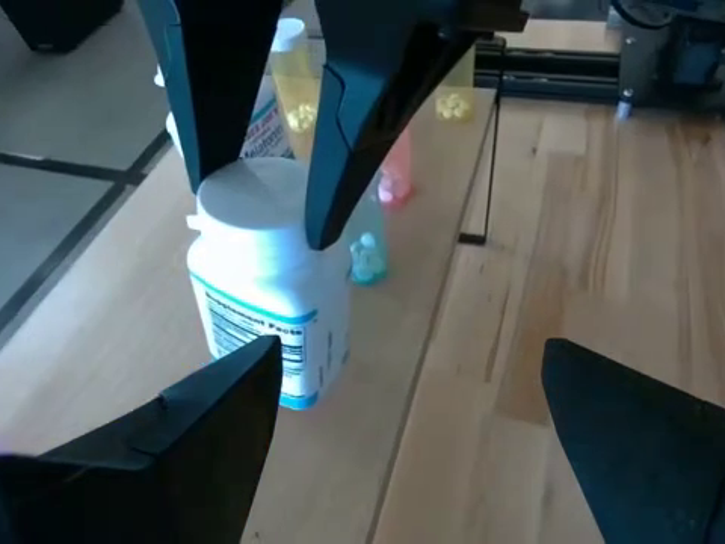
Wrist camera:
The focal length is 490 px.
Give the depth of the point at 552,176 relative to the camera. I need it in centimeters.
Depth: 46.2 centimeters.

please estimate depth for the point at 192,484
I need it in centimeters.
That's 6.4 centimeters.

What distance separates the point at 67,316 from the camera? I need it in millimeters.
Approximately 244 millimeters.

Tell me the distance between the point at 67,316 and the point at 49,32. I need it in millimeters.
I get 3072 millimeters.

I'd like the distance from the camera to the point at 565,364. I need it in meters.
Approximately 0.095 meters.

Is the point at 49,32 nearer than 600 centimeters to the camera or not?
yes

